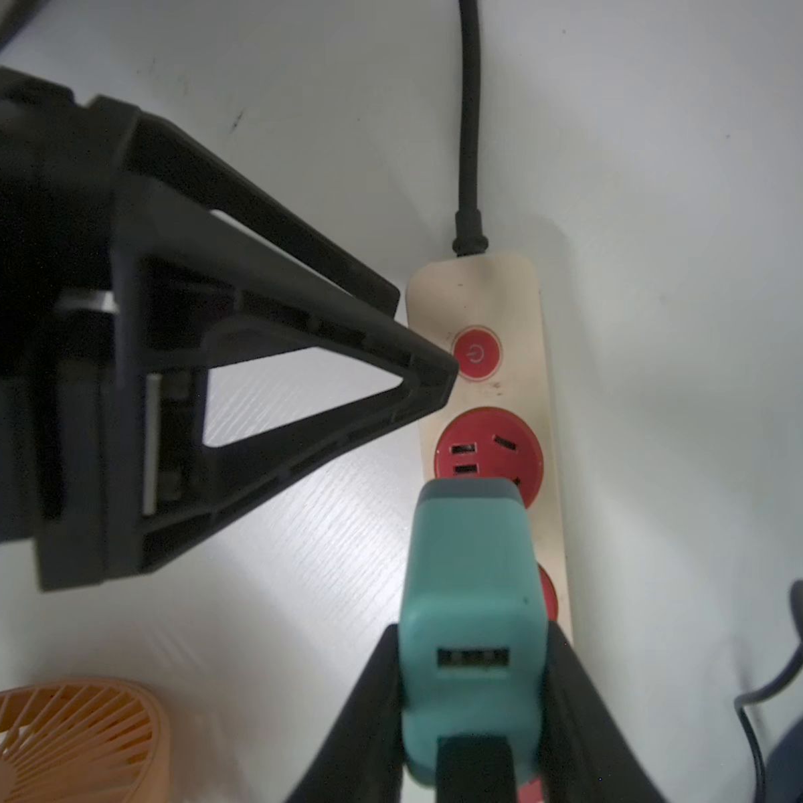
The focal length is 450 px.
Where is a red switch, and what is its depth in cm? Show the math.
Position in the image: (477, 354)
Edges: (469, 328), (487, 377)
Apparent span = √((487 - 469)² + (377 - 328)²) = 52 px
Physical span ≈ 1.7 cm
Depth = focal length · physical span / apparent span = 450 · 1.7 / 52 = 14.7 cm
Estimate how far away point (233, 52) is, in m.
0.192
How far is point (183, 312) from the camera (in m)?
0.080
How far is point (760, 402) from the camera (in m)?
0.166
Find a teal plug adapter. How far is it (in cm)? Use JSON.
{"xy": [472, 577], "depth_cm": 8.2}
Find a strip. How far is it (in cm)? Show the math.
Position in the image: (527, 312)
Edges: (421, 451), (553, 438)
Apparent span = √((553 - 421)² + (451 - 438)²) = 133 px
Physical span ≈ 4.7 cm
Depth = focal length · physical span / apparent span = 450 · 4.7 / 133 = 15.9 cm
